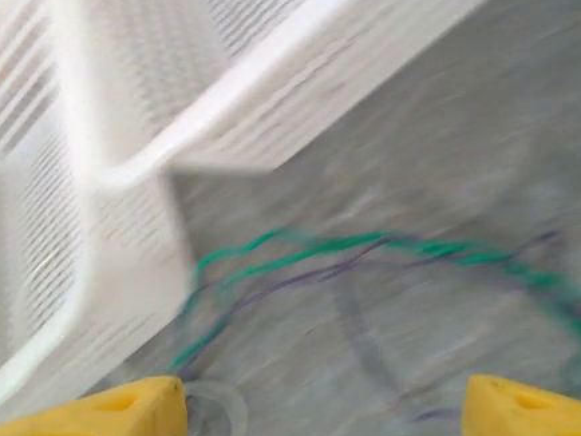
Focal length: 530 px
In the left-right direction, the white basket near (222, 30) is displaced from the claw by 7.2cm left.
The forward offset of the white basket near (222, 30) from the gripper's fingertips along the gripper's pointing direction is 32.9cm.
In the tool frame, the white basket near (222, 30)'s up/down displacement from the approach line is 1.9cm up.
